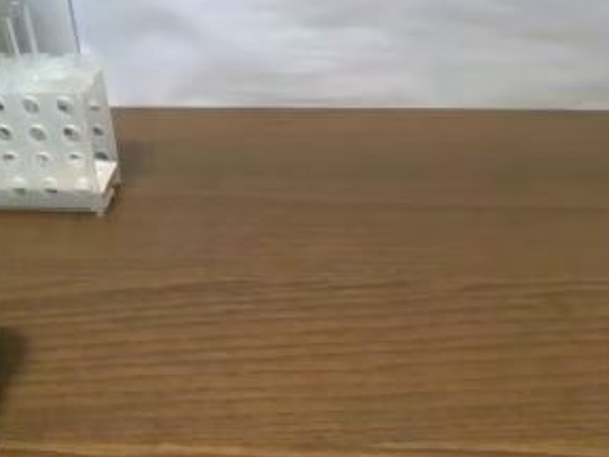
distance from camera to pixel (142, 394) = 0.336 meters
pixel (514, 453) depth value = 0.304 meters
sensor-to-pixel (140, 81) distance = 0.623 meters
pixel (443, 43) depth (from camera) = 0.598 meters
distance from camera to pixel (34, 157) = 0.461 meters
